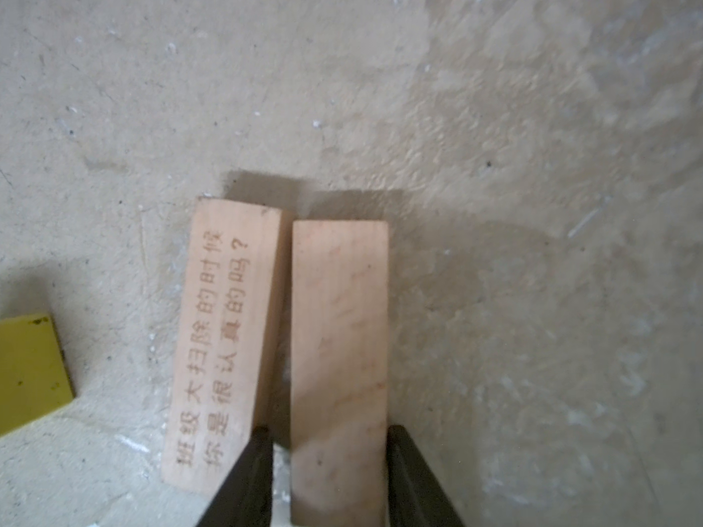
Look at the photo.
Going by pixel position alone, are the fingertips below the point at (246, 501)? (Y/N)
N

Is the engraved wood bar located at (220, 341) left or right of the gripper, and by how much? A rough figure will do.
left: 0.03 m

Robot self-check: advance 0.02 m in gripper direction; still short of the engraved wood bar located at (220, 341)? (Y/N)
N

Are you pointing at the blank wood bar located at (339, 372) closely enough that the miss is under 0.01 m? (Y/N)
N

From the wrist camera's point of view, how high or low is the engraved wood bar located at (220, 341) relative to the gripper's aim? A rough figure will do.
up: 0.03 m

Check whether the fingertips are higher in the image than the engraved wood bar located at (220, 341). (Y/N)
N

